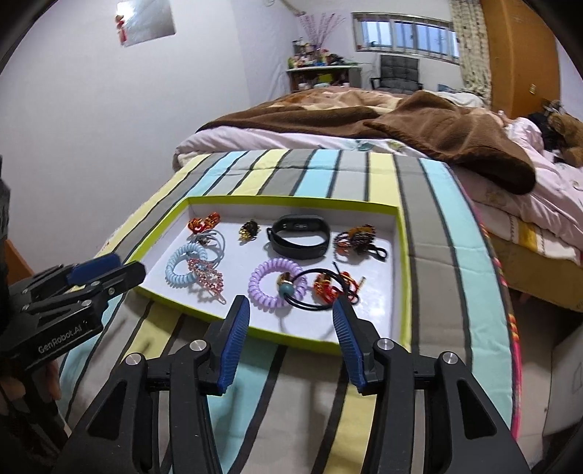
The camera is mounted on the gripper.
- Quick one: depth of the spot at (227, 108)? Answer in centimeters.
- 154 cm
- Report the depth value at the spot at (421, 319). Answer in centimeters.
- 16 cm
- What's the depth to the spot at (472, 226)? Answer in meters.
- 0.21 m
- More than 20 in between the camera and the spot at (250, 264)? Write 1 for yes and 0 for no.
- 0
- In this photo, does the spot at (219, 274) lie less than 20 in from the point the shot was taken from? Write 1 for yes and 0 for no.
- 1
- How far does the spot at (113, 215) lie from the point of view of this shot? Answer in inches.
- 40 in
